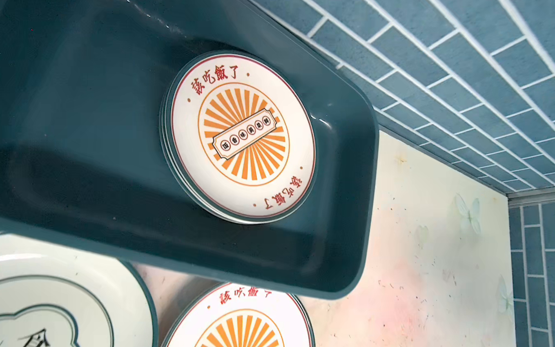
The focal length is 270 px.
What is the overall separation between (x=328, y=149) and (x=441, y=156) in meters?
0.363

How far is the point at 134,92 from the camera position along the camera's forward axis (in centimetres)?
29.3

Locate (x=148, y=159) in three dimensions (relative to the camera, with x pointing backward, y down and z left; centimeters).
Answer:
(-28.6, -1.1, 12.9)

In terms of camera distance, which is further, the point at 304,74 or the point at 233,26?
the point at 304,74

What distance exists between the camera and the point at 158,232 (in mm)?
271

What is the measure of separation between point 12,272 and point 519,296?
1.019 metres

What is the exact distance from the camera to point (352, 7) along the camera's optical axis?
32.0 centimetres

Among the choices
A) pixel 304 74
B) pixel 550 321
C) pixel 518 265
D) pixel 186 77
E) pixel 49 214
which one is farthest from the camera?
pixel 518 265

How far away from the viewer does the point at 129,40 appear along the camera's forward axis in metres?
0.302

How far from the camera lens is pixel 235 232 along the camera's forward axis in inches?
12.25

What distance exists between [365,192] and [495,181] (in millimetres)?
578

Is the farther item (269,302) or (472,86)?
(472,86)

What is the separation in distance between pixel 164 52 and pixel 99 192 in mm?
153

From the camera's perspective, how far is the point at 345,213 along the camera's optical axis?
1.181ft

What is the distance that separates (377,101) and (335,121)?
107mm

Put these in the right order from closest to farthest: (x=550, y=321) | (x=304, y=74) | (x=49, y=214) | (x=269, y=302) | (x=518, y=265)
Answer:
(x=49, y=214)
(x=269, y=302)
(x=304, y=74)
(x=550, y=321)
(x=518, y=265)

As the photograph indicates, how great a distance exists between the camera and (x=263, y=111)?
335 mm

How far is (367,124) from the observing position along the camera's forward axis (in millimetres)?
376

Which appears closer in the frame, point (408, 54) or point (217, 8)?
point (217, 8)

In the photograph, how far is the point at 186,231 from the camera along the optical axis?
0.285 meters

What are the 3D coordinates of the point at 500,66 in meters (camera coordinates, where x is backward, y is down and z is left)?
(-0.360, -0.127, -0.290)

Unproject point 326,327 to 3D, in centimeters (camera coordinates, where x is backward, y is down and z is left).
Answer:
(-35.1, 19.8, -6.7)

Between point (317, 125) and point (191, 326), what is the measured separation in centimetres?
28.8
